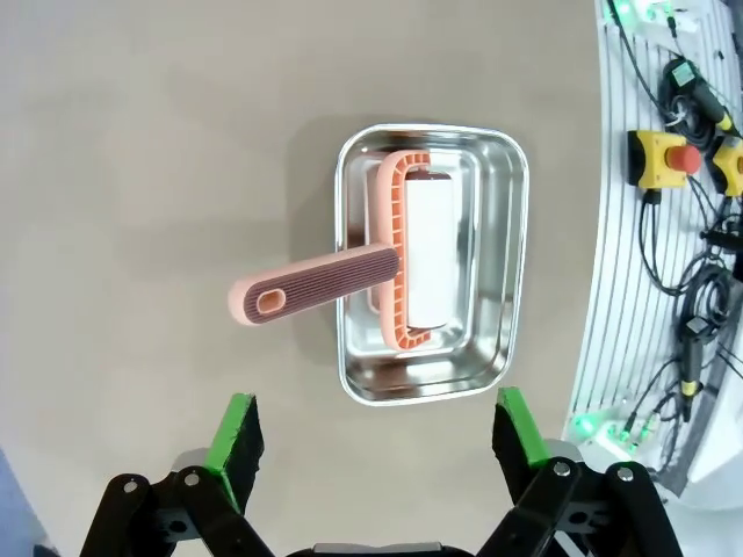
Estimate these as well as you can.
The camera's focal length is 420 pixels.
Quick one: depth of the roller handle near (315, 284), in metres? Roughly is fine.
0.21 m, roughly.
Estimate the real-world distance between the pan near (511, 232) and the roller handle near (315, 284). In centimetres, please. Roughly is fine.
roughly 15 cm
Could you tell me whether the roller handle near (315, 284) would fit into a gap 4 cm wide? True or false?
true
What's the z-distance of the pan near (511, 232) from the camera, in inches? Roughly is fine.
11 in.
